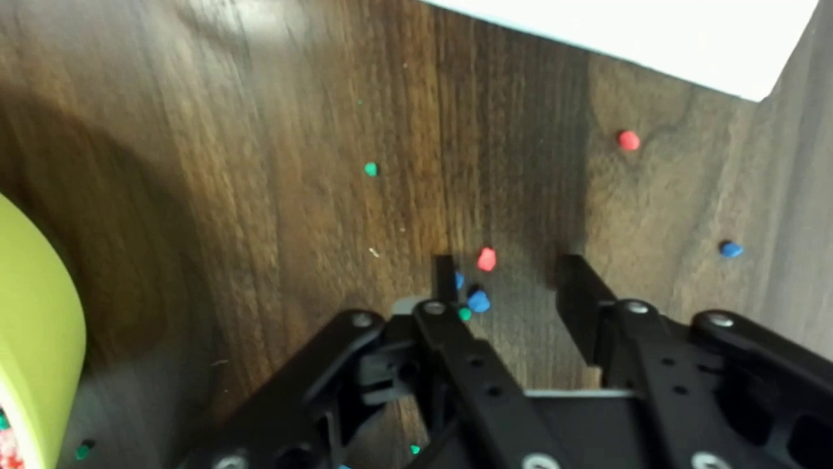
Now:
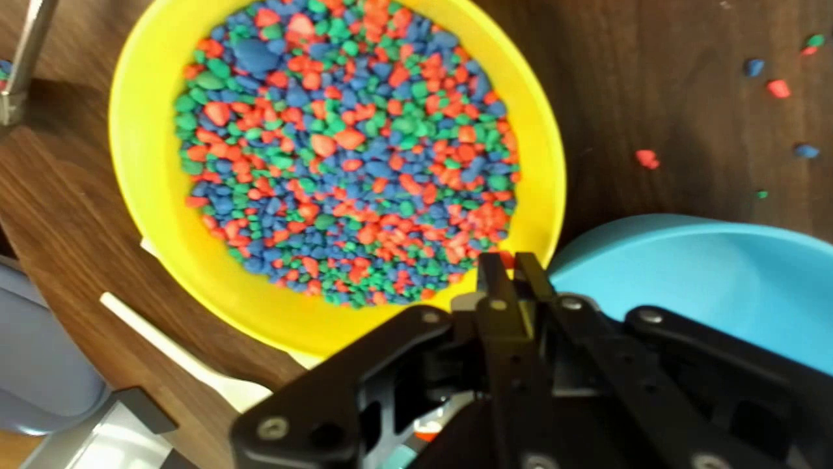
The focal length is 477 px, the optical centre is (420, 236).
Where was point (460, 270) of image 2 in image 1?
out of view
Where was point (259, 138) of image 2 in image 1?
out of view
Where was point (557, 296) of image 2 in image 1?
on the gripper
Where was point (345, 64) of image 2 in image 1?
out of view
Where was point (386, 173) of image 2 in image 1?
out of view
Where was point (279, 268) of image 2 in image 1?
out of view
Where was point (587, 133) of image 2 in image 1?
[221, 343]
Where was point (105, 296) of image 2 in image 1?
out of view
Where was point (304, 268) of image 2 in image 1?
out of view
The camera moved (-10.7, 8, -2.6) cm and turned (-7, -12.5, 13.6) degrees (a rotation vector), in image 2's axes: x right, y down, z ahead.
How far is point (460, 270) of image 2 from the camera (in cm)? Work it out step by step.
Match in image 1: out of view, so can't triangulate
Depth ≈ 23.0 cm
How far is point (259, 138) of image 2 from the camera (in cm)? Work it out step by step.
Match in image 1: out of view, so can't triangulate
Depth ≈ 21.1 cm
